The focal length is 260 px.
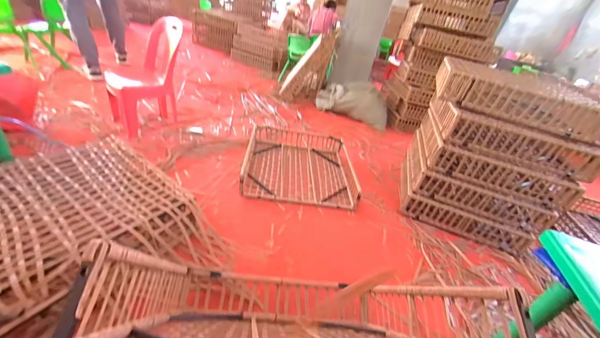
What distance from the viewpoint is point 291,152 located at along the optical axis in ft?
6.72

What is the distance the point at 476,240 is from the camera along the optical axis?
147.8 cm

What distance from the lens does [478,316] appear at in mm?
1034

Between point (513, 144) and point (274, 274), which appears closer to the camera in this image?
point (274, 274)

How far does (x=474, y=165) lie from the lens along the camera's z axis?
1.33 m

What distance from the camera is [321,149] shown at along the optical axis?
2112mm

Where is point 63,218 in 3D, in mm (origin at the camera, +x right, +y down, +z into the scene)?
(-924, 193, 1028)

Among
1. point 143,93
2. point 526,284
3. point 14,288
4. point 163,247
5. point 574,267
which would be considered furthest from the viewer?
point 143,93

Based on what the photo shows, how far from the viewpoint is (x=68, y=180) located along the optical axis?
3.957 ft

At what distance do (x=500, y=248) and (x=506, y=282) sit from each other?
25.2 cm

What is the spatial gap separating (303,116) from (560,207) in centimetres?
210.0

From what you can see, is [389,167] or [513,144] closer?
[513,144]

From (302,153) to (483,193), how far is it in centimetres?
118.4

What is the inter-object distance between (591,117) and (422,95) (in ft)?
5.14

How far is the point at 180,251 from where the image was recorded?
1.16 meters

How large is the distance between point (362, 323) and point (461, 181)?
0.87 metres

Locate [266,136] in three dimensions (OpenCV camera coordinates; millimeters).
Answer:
(-266, -255, 2095)

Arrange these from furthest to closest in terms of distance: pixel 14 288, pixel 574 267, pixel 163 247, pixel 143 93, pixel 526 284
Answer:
pixel 143 93
pixel 526 284
pixel 163 247
pixel 14 288
pixel 574 267

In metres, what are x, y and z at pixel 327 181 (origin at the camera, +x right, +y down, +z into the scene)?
(0.187, 0.086, 1.763)

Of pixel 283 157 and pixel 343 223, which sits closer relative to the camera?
pixel 343 223

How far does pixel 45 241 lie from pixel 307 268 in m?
0.96

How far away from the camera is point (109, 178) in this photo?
48.87 inches

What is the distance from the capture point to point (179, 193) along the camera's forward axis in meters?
1.21
